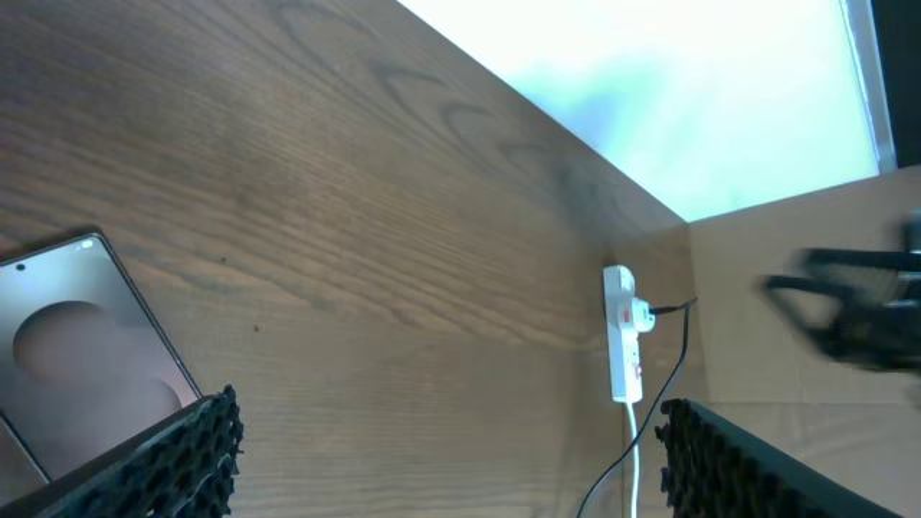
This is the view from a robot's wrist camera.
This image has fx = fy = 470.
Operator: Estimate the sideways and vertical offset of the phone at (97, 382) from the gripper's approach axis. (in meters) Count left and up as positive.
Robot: 0.204, -0.102
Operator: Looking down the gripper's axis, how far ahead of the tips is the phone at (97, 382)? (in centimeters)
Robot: 13.0
